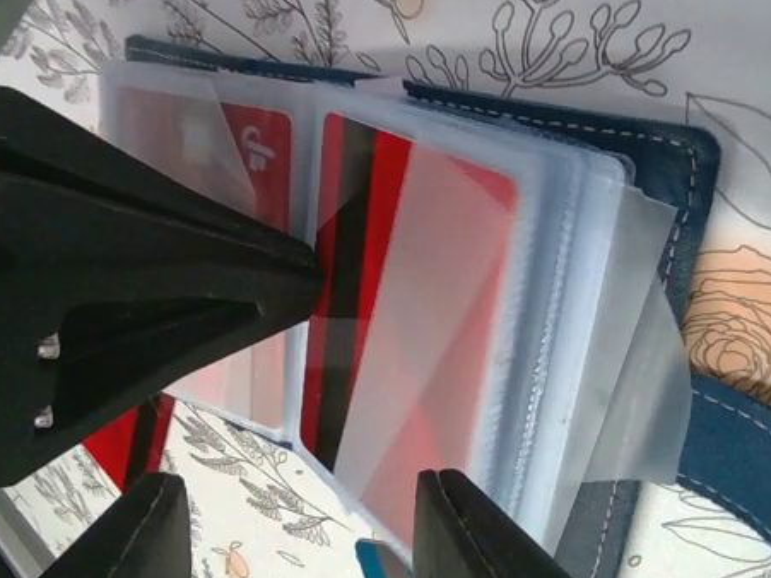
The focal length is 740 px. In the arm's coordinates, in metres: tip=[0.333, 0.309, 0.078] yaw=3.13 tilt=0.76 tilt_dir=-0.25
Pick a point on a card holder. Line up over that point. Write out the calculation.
Card holder: pixel (754, 464)
Going straight down, the gripper lands at: (503, 381)
Gap right in the picture ≈ 0.036 m
Gap up in the picture ≈ -0.010 m
Picture right, in the arm's axes = (cos(yaw), sin(yaw)) = (cos(3.13), sin(3.13)) = (-1.000, 0.012)
Picture up, in the arm's axes = (-sin(yaw), cos(yaw)) = (-0.012, -1.000)
Move = gap right × picture right + gap up × picture up = 0.036 × (-1.000, 0.012) + (-0.010) × (-0.012, -1.000) = (-0.036, 0.010) m
Target = tip + move = (0.333, 0.309) + (-0.036, 0.010) = (0.297, 0.319) m
Length of the move = √((-0.036)² + 0.010²) = 0.037 m
Lined up before the move (within 0.02 m)? 0.037 ≥ 0.02, so no
